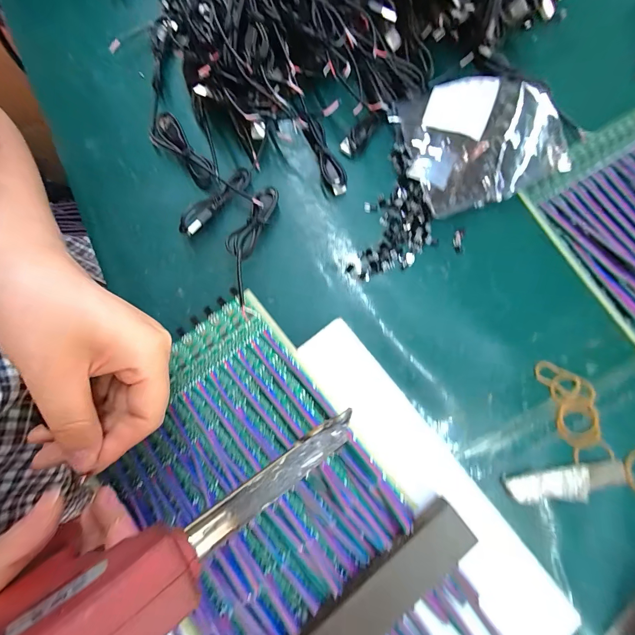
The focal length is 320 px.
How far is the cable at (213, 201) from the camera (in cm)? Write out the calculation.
Endpoints: (180, 232), (249, 171)
Real size ≈ 8.3 cm
Size in the image = √((249 − 180)² + (232 − 171)²) = 92 px
Depth = focal length × real size / size in the image = 320 × 8.3 / 92 = 28.9 cm
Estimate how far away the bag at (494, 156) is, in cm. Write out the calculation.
Endpoints: (406, 169), (562, 124)
Real size ≈ 14.5 cm
Size in the image = √((562 − 406)² + (169 − 124)²) = 162 px
Depth = focal length × real size / size in the image = 320 × 14.5 / 162 = 28.6 cm
